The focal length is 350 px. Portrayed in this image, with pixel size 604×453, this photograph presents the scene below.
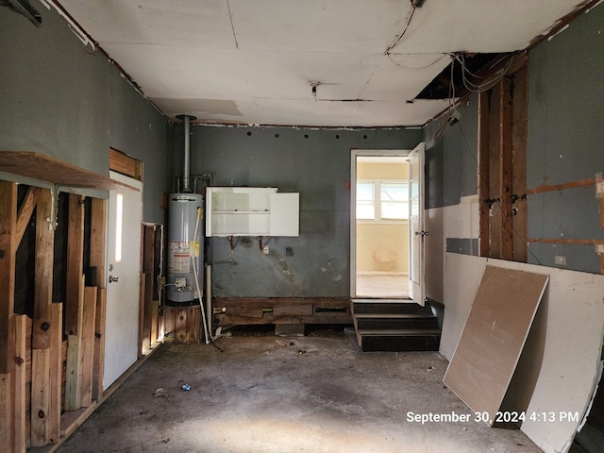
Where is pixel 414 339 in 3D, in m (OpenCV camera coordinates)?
(1.28, 1.28, 3.94)

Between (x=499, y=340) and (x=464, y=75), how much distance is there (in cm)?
240

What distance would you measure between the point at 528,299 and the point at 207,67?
123 inches

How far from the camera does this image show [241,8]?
217 cm

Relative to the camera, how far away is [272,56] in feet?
9.23

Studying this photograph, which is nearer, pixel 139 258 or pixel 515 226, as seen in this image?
pixel 515 226

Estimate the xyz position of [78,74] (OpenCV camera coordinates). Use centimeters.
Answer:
(-155, -106, 241)

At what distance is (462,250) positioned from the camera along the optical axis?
358cm

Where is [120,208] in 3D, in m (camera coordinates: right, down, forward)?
(-1.61, -0.16, 3.08)

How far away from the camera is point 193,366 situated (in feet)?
11.3

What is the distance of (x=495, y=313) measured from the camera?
8.96 feet

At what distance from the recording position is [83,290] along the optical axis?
247 centimetres

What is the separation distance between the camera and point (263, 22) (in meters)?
2.33

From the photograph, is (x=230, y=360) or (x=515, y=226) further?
(x=230, y=360)

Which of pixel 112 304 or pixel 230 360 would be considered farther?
pixel 230 360

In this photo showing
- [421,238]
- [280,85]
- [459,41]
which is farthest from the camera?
[421,238]

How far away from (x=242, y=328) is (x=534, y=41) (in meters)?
4.28

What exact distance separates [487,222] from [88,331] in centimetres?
345

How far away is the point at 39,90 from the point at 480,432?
138 inches

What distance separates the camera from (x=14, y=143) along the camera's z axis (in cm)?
181

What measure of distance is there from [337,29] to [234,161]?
259cm

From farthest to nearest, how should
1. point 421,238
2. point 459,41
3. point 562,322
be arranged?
1. point 421,238
2. point 459,41
3. point 562,322

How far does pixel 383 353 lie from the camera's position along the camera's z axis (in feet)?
12.8
